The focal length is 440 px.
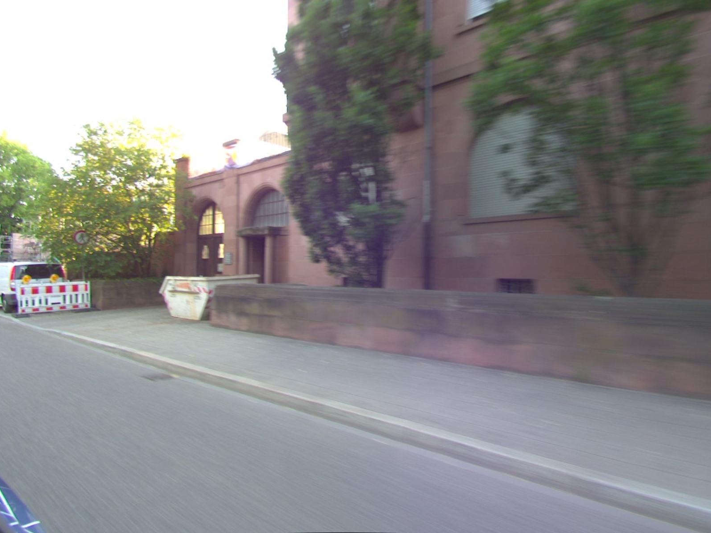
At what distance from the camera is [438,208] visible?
417 inches

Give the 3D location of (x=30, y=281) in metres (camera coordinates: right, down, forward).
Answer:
(-11.19, 0.50, 15.03)

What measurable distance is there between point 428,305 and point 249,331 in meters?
4.81

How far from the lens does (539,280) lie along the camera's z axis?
893 centimetres

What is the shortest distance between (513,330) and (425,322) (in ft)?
4.71

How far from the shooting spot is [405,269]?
435 inches

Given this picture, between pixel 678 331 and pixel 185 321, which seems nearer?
pixel 678 331

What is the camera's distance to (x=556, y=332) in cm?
596

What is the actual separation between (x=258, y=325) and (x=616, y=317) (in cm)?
716

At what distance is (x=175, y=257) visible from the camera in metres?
19.1

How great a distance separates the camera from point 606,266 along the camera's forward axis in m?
6.66

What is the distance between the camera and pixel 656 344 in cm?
525

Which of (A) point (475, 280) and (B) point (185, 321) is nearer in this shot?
(A) point (475, 280)

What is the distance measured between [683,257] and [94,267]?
17564 millimetres

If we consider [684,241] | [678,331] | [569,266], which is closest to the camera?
[678,331]

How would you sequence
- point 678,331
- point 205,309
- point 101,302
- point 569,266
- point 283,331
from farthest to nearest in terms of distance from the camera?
point 101,302, point 205,309, point 283,331, point 569,266, point 678,331

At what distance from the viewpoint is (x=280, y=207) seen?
18.1 meters

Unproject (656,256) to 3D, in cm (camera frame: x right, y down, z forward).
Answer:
(417, -14, 623)

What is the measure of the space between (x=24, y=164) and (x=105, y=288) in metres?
43.4

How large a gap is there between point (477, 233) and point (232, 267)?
970cm

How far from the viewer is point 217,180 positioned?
17087 mm

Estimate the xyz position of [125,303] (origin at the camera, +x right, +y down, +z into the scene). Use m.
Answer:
(-8.96, 1.40, 17.07)
